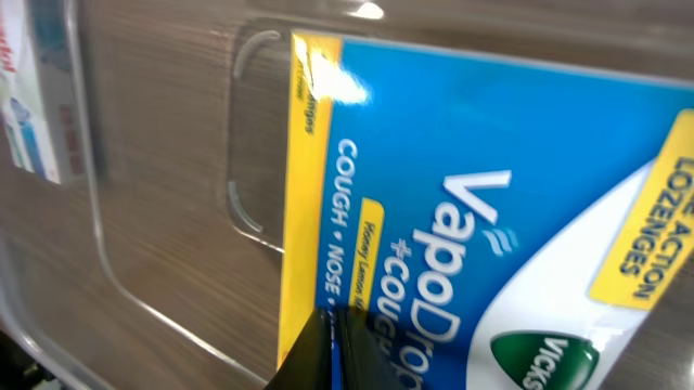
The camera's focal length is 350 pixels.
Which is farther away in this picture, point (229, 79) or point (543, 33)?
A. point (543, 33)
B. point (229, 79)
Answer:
B
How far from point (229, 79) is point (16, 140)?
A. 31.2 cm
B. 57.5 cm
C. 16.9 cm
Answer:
C
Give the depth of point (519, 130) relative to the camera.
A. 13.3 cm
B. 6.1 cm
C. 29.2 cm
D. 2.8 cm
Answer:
B
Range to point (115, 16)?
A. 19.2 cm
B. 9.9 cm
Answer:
A
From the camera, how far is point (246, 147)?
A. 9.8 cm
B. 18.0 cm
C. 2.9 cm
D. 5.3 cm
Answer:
B
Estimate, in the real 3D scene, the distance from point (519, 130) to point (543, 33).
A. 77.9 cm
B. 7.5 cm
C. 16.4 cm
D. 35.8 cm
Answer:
B
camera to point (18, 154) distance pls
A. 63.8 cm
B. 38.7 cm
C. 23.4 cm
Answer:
C
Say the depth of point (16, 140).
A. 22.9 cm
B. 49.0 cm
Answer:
A
